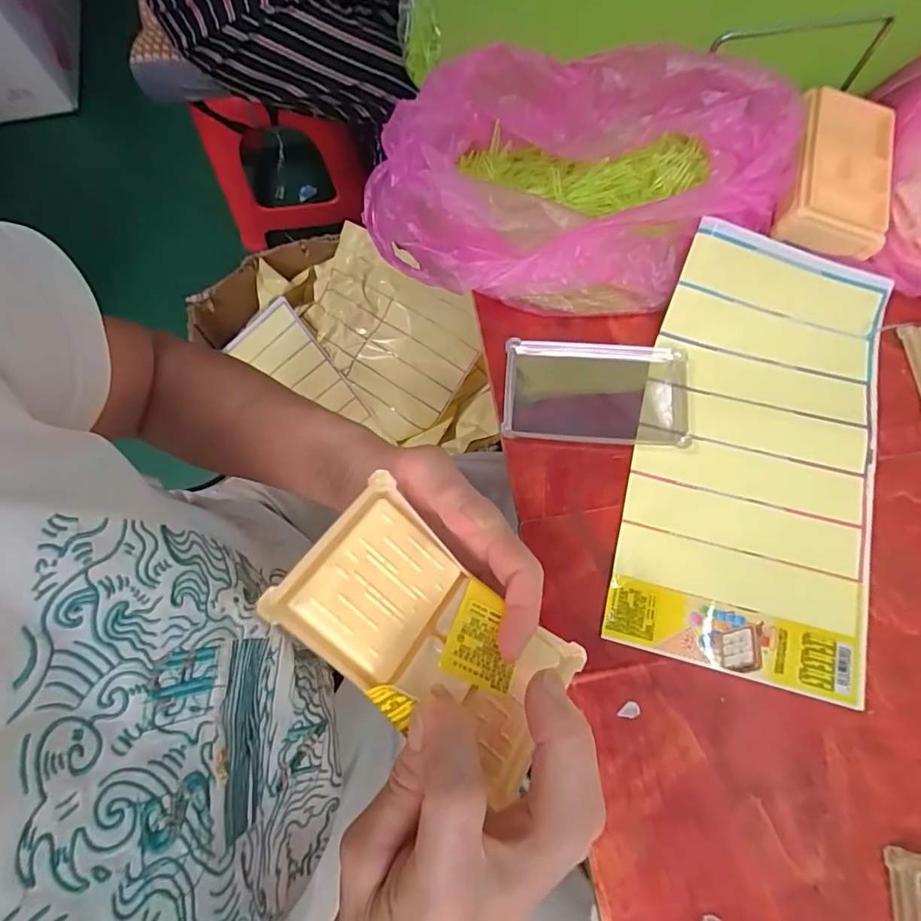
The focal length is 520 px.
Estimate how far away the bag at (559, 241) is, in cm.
41.0
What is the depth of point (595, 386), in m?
0.401
